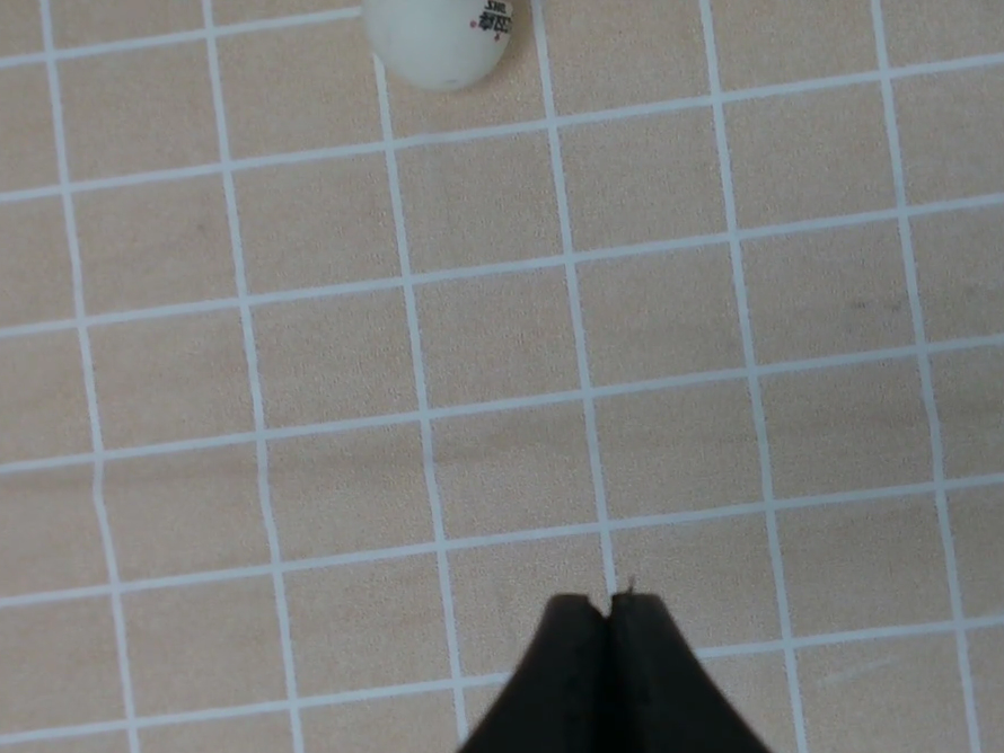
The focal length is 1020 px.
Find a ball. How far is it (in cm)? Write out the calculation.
Position in the image: (436, 37)
Opposite edges: (371, 45), (507, 45)
Size in the image = 507 - 371 = 136 px
Actual size: about 3.6 cm
Depth = focal length * actual size / size in the image = 1020 * 3.6 / 136 = 27.0 cm
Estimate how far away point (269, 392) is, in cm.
29.6
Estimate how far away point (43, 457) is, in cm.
29.8
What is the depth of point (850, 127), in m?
0.292
